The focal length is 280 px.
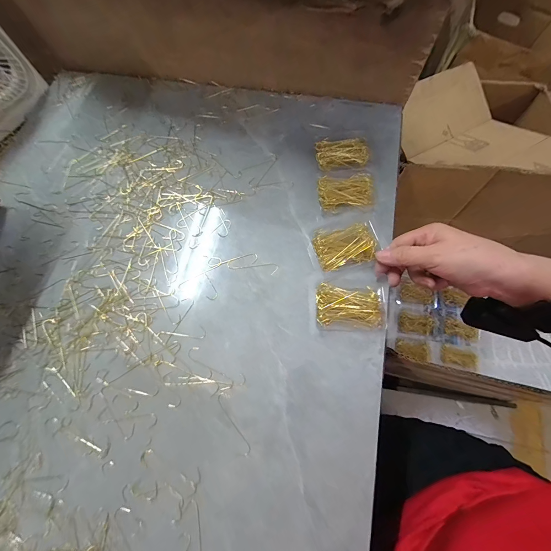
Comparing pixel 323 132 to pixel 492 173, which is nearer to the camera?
pixel 323 132

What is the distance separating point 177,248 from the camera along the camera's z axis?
0.366 m

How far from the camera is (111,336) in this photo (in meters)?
0.332

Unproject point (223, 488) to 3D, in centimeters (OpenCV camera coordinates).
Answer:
(-5.1, 20.7, 27.2)

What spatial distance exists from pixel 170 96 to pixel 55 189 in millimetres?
239

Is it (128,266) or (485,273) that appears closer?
(485,273)

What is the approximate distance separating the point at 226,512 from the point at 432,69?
1922 mm

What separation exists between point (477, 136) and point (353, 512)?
0.973 metres

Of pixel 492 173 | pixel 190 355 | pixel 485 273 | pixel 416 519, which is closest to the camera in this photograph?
pixel 485 273

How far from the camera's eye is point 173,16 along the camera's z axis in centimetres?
39.7

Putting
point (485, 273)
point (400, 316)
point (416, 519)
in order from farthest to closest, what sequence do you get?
point (400, 316) > point (416, 519) > point (485, 273)

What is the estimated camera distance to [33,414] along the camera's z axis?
0.307 m

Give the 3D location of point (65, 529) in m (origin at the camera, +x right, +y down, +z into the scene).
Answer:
(-0.202, 0.244, 0.270)

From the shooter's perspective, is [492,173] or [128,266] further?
[492,173]

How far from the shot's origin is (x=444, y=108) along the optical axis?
2.656 feet

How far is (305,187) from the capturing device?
1.269 feet

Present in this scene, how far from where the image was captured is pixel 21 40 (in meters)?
0.484

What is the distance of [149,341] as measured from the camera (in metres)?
0.327

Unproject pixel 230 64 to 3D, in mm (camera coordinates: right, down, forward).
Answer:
(-71, -334, 443)

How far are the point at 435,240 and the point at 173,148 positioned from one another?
0.383 metres

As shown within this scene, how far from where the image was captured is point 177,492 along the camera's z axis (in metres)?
0.272

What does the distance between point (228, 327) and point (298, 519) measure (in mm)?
194

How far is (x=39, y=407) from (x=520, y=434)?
131.2 centimetres
